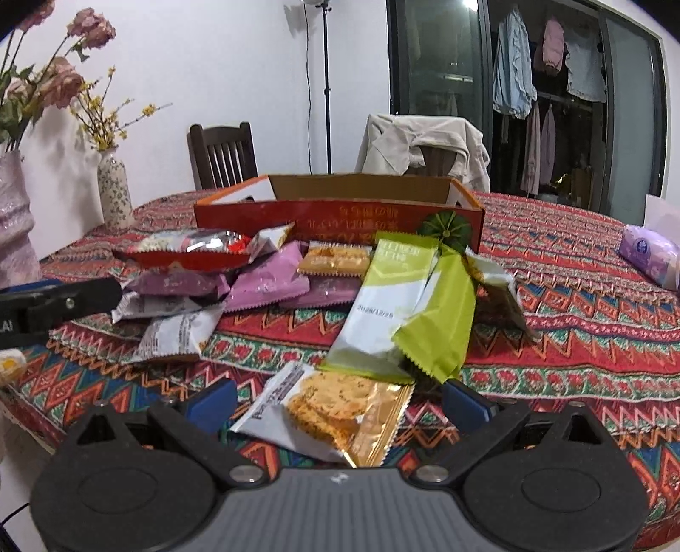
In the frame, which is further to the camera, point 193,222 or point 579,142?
point 579,142

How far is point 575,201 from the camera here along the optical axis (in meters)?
2.901

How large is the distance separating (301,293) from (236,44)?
55.10 inches

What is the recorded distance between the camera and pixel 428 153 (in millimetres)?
1172

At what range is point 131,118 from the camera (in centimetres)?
62.2

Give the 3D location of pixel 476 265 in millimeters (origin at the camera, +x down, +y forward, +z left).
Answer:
(-34, 238, -110)

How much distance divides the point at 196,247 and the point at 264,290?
0.228 feet

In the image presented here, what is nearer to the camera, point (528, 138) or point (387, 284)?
point (387, 284)

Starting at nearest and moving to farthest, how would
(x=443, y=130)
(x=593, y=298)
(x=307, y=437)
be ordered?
(x=307, y=437) < (x=593, y=298) < (x=443, y=130)

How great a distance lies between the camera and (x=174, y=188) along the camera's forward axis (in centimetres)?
87.7

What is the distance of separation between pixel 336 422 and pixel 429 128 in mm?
1296

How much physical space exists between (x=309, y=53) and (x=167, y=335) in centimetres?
201.3

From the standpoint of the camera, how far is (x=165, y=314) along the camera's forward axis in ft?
0.684

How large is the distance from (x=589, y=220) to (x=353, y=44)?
1.763 m

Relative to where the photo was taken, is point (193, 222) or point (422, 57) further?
point (422, 57)

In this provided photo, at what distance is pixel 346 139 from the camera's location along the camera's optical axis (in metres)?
1.792

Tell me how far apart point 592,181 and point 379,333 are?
13.369 ft

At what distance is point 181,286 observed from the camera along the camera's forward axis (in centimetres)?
22.7

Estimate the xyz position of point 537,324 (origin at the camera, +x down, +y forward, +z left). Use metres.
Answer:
(0.015, 0.231, -0.167)

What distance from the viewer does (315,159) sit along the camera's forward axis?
1.827 m

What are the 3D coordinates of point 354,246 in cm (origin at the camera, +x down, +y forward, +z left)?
(-6.1, 31.7, -1.3)

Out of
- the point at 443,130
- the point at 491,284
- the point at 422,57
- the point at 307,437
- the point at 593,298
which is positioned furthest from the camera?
the point at 422,57

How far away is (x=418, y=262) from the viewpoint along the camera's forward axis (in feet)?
0.790
